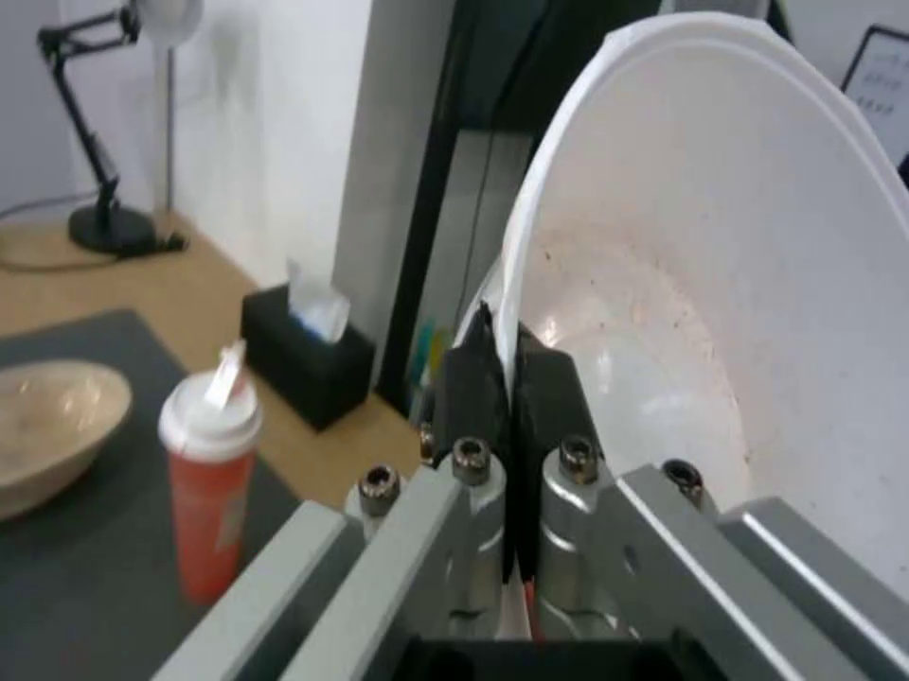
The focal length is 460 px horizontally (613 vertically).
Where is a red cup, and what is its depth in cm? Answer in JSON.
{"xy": [209, 441], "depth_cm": 42.5}
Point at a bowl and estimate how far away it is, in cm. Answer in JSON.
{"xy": [64, 408], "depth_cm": 58.1}
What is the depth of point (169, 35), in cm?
77.0
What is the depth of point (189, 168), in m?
1.070
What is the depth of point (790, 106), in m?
0.168
